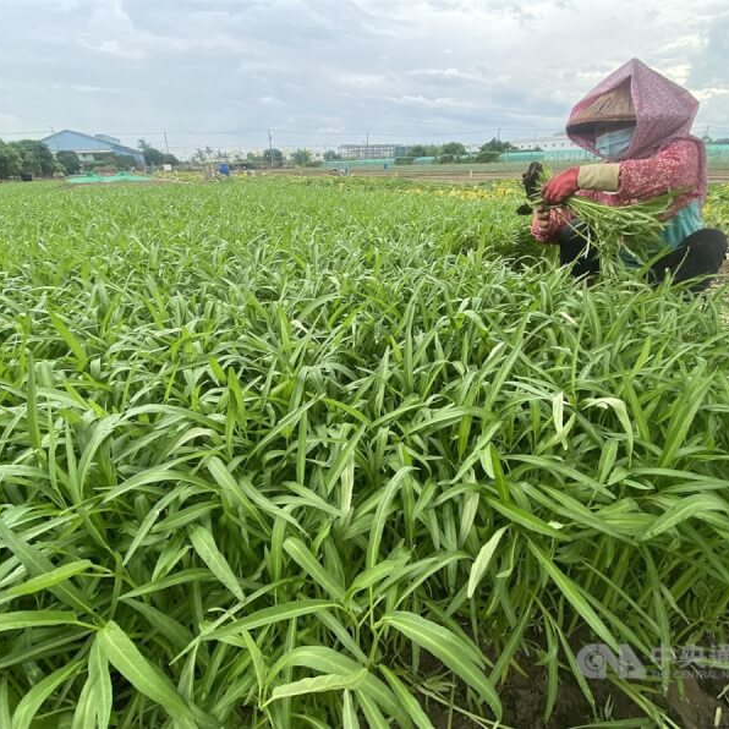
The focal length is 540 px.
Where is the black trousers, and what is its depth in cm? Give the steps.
Location: (677, 261)
Edge pixels: (558, 255), (724, 258)
Size in pixels = √((724 − 558)² + (258 − 255)²) = 166 px
Real size ≈ 66.2 cm
Depth = focal length × real size ÷ size in pixels = 540 × 66.2 ÷ 166 = 215.3 cm
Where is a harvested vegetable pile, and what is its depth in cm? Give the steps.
Location: (607, 222)
Edge pixels: (524, 185), (663, 251)
Size in pixels = √((663 − 524)² + (251 − 185)²) = 154 px
Real size ≈ 57.1 cm
Depth = focal length × real size ÷ size in pixels = 540 × 57.1 ÷ 154 = 200.2 cm
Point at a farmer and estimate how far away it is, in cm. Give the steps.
Location: (636, 174)
Edge pixels: (619, 69), (658, 279)
Size in pixels = √((658 − 619)² + (279 − 69)²) = 214 px
Real size ≈ 83.7 cm
Depth = focal length × real size ÷ size in pixels = 540 × 83.7 ÷ 214 = 211.2 cm
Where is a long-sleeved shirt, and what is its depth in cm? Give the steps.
Location: (647, 187)
Edge pixels: (531, 226), (696, 177)
Size in pixels = √((696 − 531)² + (226 − 177)²) = 172 px
Real size ≈ 64.3 cm
Depth = focal length × real size ÷ size in pixels = 540 × 64.3 ÷ 172 = 201.9 cm
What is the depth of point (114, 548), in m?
0.999
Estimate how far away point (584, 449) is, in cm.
111.9
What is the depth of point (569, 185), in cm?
211.5
